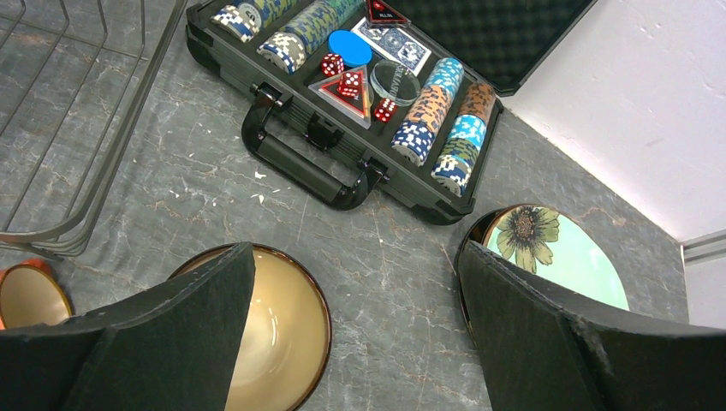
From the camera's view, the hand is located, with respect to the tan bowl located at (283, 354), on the right.
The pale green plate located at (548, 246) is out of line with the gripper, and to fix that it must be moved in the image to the left.
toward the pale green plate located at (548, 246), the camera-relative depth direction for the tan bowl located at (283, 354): farther
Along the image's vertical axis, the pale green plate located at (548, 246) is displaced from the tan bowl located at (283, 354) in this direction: up.
